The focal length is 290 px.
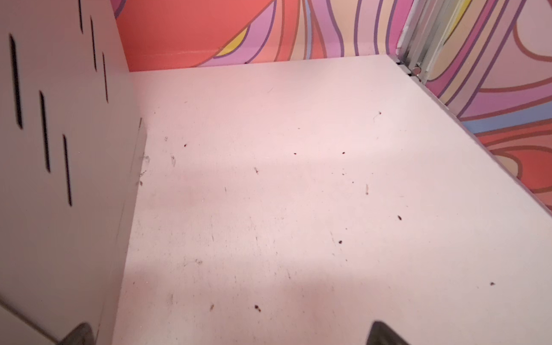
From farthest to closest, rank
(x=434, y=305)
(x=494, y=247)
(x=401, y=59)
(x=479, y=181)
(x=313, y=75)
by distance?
1. (x=401, y=59)
2. (x=313, y=75)
3. (x=479, y=181)
4. (x=494, y=247)
5. (x=434, y=305)

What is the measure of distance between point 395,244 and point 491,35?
11.01 inches

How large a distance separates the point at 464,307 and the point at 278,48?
34.0 cm

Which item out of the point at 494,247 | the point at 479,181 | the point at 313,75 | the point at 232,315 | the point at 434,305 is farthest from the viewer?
the point at 313,75

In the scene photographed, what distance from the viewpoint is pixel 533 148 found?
328 mm

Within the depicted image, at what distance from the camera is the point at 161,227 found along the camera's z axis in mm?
201

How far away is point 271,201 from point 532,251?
0.566 ft

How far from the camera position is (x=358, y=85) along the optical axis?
1.161ft

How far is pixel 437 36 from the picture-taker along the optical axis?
0.420 m

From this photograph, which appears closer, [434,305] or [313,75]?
[434,305]

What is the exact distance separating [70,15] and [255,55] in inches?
11.70

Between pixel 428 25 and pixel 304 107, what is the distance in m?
0.221

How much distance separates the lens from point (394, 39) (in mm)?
445

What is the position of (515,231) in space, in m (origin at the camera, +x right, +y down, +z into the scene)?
(0.163, 0.038, 0.233)

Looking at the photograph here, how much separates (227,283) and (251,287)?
16mm

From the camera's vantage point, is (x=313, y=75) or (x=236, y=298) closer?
(x=236, y=298)

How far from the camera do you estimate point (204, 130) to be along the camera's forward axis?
278 millimetres

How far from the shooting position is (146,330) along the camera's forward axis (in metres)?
0.154

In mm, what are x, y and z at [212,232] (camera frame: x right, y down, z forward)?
(-47, 41, 203)

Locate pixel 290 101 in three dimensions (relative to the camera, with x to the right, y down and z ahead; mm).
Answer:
(12, -73, 324)

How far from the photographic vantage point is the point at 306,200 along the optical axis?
232 mm

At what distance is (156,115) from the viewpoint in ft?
0.948

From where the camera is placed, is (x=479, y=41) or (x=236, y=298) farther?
(x=479, y=41)
